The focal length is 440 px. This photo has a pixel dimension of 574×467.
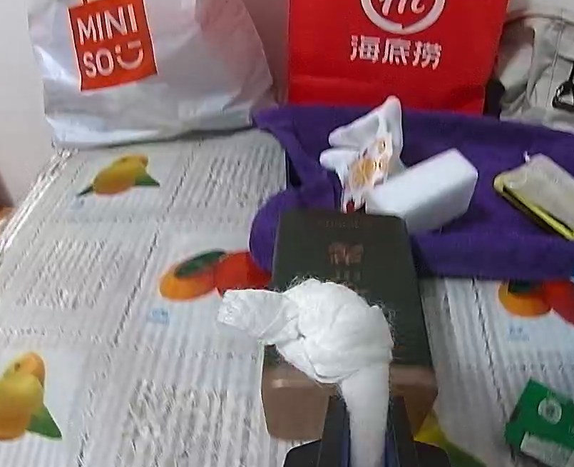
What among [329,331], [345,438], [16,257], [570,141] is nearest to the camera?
[345,438]

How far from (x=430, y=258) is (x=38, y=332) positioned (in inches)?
11.13

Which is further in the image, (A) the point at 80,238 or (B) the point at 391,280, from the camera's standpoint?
(A) the point at 80,238

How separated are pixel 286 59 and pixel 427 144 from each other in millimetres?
196

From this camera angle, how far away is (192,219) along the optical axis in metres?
0.36

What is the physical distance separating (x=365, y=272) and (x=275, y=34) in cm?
38.8

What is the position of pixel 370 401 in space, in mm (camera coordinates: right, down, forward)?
(22, 46, 112)

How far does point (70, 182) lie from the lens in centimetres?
41.4

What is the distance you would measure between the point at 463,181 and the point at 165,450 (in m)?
0.26

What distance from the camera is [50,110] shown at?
1.441 feet

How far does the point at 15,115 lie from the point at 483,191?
691 millimetres

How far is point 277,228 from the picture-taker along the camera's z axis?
0.848ft

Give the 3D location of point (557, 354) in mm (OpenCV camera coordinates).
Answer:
(187, 81, 254)

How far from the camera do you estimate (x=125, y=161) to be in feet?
1.42

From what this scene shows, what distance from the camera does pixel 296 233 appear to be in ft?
0.83

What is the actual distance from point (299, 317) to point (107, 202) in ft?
1.01

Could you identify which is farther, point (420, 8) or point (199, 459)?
point (420, 8)

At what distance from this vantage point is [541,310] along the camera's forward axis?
0.28m

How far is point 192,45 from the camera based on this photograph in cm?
37.0

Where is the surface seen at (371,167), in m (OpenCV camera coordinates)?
(0.064, -0.052, 0.334)

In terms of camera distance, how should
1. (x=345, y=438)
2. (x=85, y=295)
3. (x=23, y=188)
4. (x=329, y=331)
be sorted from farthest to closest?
1. (x=23, y=188)
2. (x=85, y=295)
3. (x=329, y=331)
4. (x=345, y=438)

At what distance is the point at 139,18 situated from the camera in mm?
344

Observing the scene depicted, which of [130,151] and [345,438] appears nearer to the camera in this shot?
[345,438]
